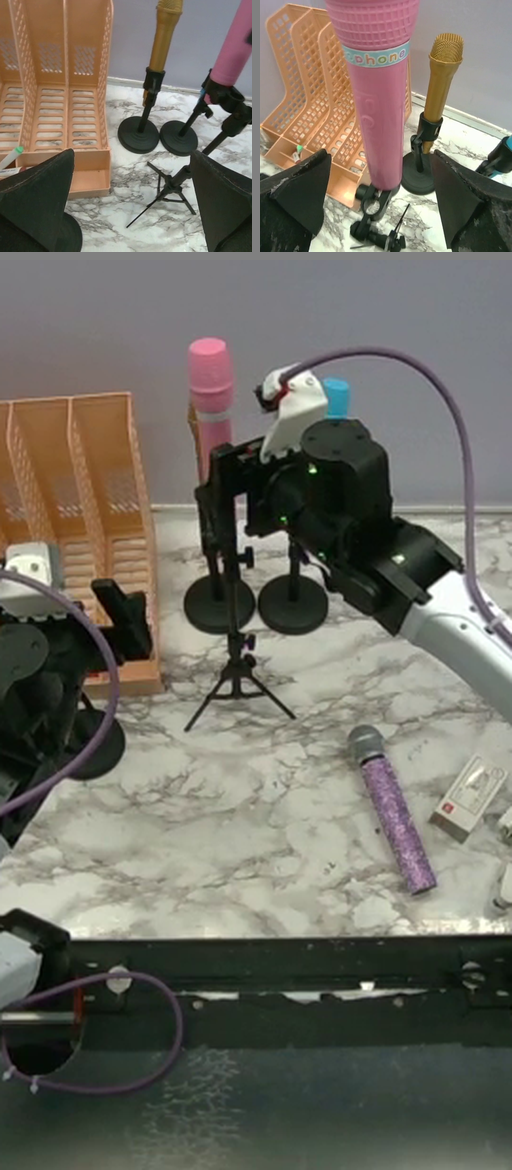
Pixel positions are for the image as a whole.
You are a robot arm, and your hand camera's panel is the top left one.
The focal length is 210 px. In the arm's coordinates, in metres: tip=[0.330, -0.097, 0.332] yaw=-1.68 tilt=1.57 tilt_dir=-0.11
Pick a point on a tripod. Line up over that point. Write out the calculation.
Tripod: at (174, 188)
Going straight down, the gripper lands at: (94, 241)
Error right in the picture ≈ 0.129 m
Error up in the picture ≈ 0.079 m
Picture right, in the arm's axes = (cos(yaw), sin(yaw)) = (cos(-1.68), sin(-1.68)) = (-0.109, -0.994)
Picture up, in the arm's axes = (-sin(yaw), cos(yaw)) = (0.994, -0.109)
Move = error right × picture right + error up × picture up = 0.129 × (-0.109, -0.994) + 0.079 × (0.994, -0.109) = (0.064, -0.137) m
Goal = tip + move = (0.330, -0.097) + (0.064, -0.137) = (0.394, -0.234) m
Length of the move = √(0.064² + (-0.137)²) = 0.151 m
Lined up already (within 0.02 m)? 0.151 ≥ 0.02, so no
